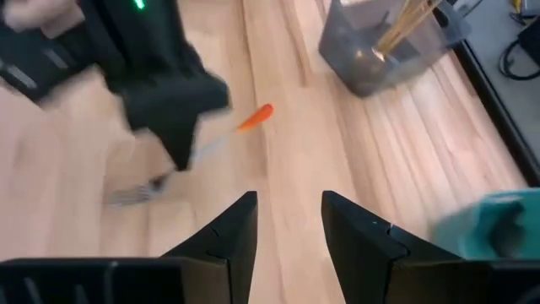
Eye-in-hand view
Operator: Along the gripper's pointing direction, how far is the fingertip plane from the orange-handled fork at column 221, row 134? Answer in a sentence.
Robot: Ignoring sideways offset, the orange-handled fork at column 221, row 134 is ahead of the fingertips along the tool axis by 9.4 in.
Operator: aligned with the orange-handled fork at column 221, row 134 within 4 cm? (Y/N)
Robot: N
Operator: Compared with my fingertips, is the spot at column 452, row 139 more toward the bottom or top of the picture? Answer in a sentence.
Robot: The spot at column 452, row 139 is closer to the top edge than the fingertips.
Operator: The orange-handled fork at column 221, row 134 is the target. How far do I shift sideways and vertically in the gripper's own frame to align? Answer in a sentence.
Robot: The in-plane displacement from the gripper axis to the orange-handled fork at column 221, row 134 amounts to 2.8 in left and 1.7 in down.
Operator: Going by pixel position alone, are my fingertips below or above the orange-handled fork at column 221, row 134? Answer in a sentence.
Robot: In the picture, the fingertips are below the orange-handled fork at column 221, row 134.
